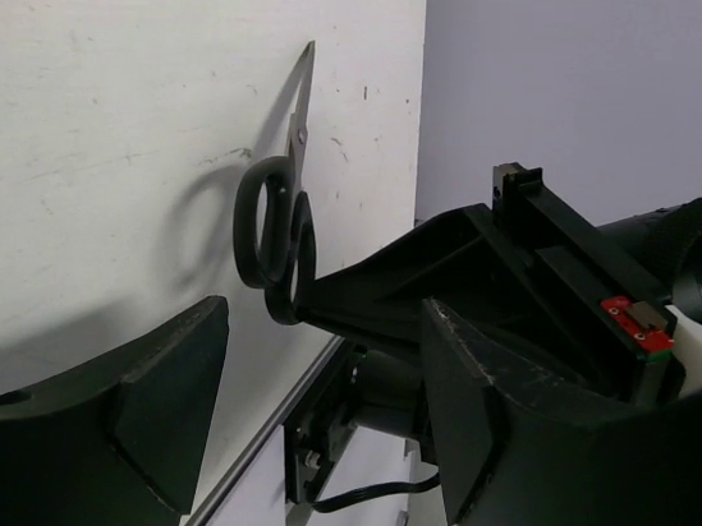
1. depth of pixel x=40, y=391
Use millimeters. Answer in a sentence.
The estimated depth of pixel x=40, y=391 from the camera is 79 millimetres.
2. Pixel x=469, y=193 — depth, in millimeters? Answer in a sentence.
The image puts pixel x=469, y=193 at a depth of 608 millimetres.
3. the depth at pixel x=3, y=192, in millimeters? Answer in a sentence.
The distance from the camera to pixel x=3, y=192 comes out to 123 millimetres.
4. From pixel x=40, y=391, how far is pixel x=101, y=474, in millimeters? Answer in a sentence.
The distance from pixel x=40, y=391 to pixel x=101, y=474 is 17 millimetres.
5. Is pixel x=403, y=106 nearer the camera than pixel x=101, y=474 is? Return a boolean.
false
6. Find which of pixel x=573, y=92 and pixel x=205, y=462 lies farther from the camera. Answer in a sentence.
Out of pixel x=573, y=92 and pixel x=205, y=462, the one further from the camera is pixel x=573, y=92.
